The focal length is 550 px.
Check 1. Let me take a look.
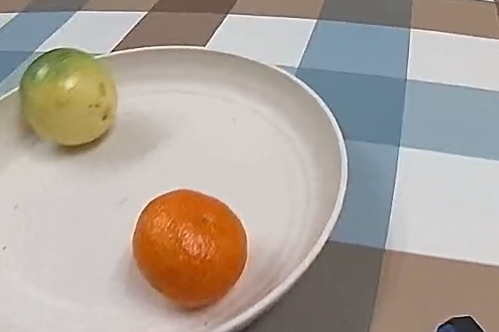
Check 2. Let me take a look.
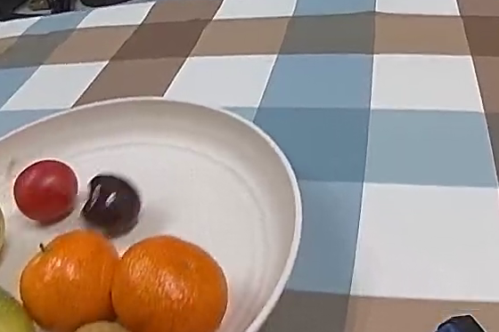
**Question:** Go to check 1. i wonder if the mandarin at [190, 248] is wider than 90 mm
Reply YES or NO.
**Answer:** NO

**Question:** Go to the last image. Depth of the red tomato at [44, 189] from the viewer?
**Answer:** About 249 mm from the camera.

